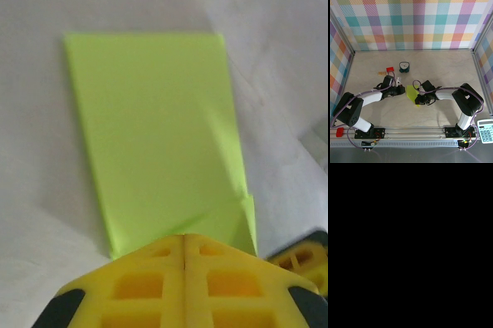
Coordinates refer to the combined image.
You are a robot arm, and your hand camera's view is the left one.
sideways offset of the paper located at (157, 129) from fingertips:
left by 12 millimetres
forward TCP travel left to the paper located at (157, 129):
74 millimetres
